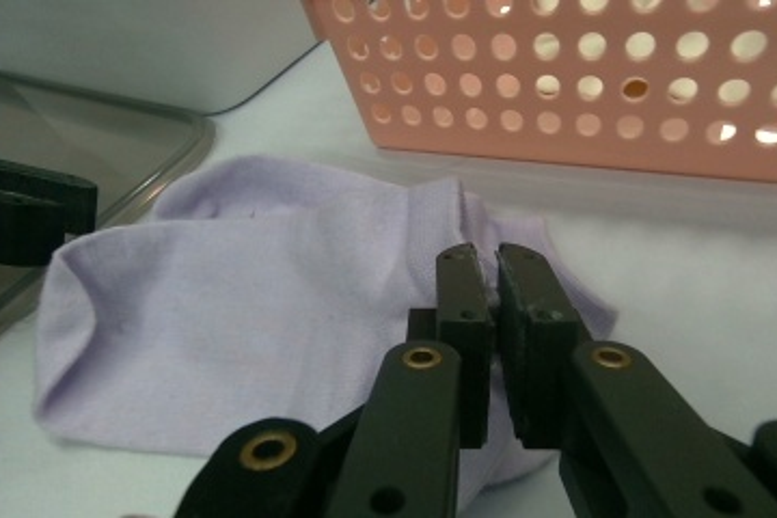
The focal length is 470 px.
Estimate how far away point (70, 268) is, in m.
0.162
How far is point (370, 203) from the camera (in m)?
0.168
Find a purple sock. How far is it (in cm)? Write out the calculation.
Position in the image: (240, 301)
Opposite edges: (36, 369), (526, 215)
Apparent size = sqrt((526 - 36)^2 + (369 - 215)^2) = 514 px
True size: about 17.9 cm
Distance = focal length * true size / apparent size = 470 * 17.9 / 514 = 16.4 cm
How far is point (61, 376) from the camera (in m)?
0.156
